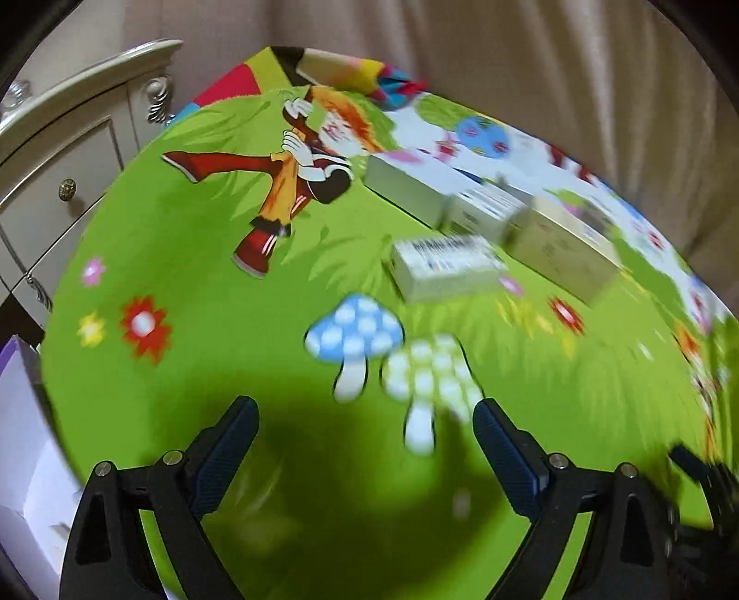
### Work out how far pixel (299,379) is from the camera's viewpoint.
About 5.4 in from the camera.

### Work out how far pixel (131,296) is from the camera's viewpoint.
About 4.4 in from the camera.

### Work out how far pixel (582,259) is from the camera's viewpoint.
About 7.2 in from the camera.

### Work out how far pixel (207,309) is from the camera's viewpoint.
About 5.5 in from the camera.

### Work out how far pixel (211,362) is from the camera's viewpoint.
About 5.0 in from the camera.

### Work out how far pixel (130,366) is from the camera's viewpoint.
About 4.1 in from the camera.

